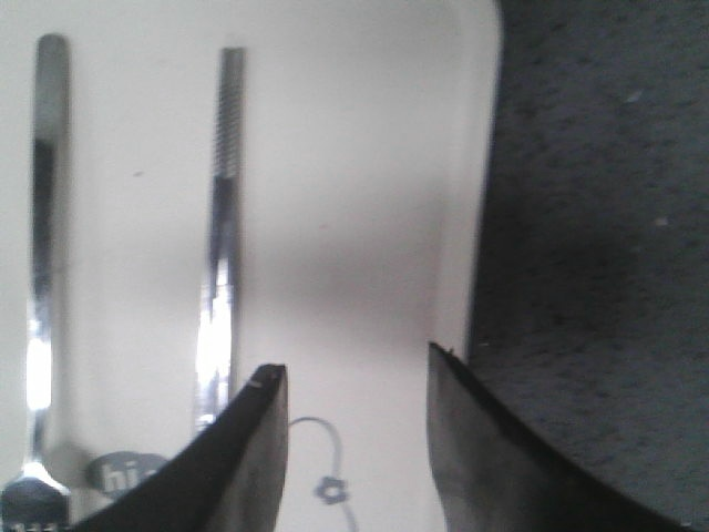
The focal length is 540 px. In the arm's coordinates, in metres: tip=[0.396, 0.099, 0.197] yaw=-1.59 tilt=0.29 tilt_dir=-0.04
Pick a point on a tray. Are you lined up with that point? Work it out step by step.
Tray: at (355, 166)
Where the gripper would land: (361, 330)
Error right in the image: about -0.001 m
Error up in the image: about 0.057 m
Image right, in the arm's axes = (cos(yaw), sin(yaw)) = (cos(-1.59), sin(-1.59)) = (-0.019, -1.000)
Image up, in the arm's axes = (-sin(yaw), cos(yaw)) = (1.000, -0.019)
Move = error right * image right + error up * image up = -0.001 * (-0.019, -1.000) + 0.057 * (1.000, -0.019) = (0.057, 0.000) m
Goal = tip + move = (0.396, 0.099) + (0.057, 0.000) = (0.453, 0.099) m
Length of the move = sqrt(0.057^2 + 0.000^2) = 0.057 m
Lined up (within 0.02 m)? 0.057 >= 0.02, so no
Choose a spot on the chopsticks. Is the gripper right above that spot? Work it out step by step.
Chopsticks: at (222, 255)
Where the gripper would land: (361, 330)
Error right in the image: about -0.047 m
Error up in the image: about 0.028 m
Image right, in the arm's axes = (cos(yaw), sin(yaw)) = (cos(-1.59), sin(-1.59)) = (-0.019, -1.000)
Image up, in the arm's axes = (-sin(yaw), cos(yaw)) = (1.000, -0.019)
Move = error right * image right + error up * image up = -0.047 * (-0.019, -1.000) + 0.028 * (1.000, -0.019) = (0.029, 0.046) m
Goal = tip + move = (0.396, 0.099) + (0.029, 0.046) = (0.425, 0.145) m
Length of the move = sqrt(0.029^2 + 0.046^2) = 0.054 m
Lined up (within 0.02 m)? 0.054 >= 0.02, so no
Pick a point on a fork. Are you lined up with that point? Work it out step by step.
Fork: at (39, 277)
Where the gripper would land: (361, 330)
Error right in the image: about -0.106 m
Error up in the image: about 0.022 m
Image right, in the arm's axes = (cos(yaw), sin(yaw)) = (cos(-1.59), sin(-1.59)) = (-0.019, -1.000)
Image up, in the arm's axes = (-sin(yaw), cos(yaw)) = (1.000, -0.019)
Move = error right * image right + error up * image up = -0.106 * (-0.019, -1.000) + 0.022 * (1.000, -0.019) = (0.024, 0.106) m
Goal = tip + move = (0.396, 0.099) + (0.024, 0.106) = (0.420, 0.205) m
Length of the move = sqrt(0.024^2 + 0.106^2) = 0.109 m
Lined up (within 0.02 m)? 0.109 >= 0.02, so no
